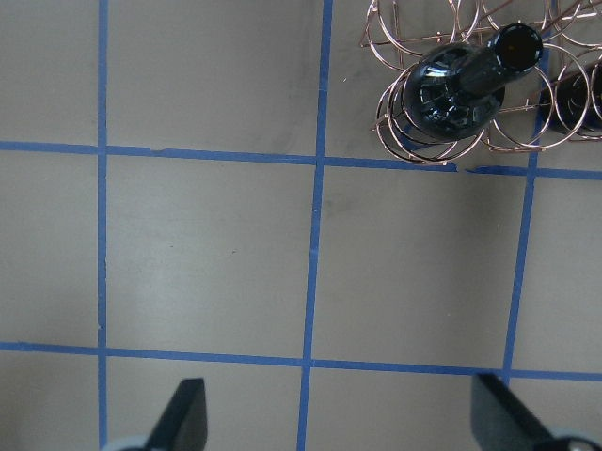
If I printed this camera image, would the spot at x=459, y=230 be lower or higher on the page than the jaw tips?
In the camera image, the spot at x=459, y=230 appears higher than the jaw tips.
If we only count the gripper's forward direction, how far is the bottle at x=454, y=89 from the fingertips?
Depth-wise, along the approach, the bottle at x=454, y=89 lies in front of the fingers by 5.9 in.
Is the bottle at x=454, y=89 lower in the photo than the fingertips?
No.
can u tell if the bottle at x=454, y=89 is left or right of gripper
With respect to the fingers, the bottle at x=454, y=89 is located on the right.
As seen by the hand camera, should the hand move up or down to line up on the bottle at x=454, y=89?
To line up on the bottle at x=454, y=89, the camera view shows the gripper should go up.
